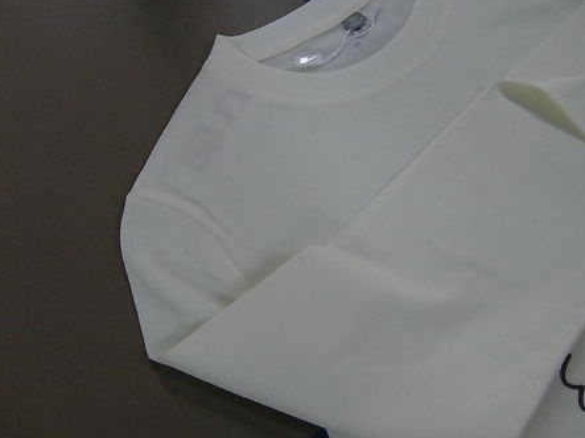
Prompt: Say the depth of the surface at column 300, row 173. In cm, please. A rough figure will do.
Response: about 40 cm

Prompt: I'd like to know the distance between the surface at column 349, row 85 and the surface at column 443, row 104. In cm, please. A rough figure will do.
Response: about 6 cm

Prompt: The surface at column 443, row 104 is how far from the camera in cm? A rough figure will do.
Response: about 42 cm

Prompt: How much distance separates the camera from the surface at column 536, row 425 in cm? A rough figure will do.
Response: about 35 cm

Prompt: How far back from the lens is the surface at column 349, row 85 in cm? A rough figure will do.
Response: about 42 cm

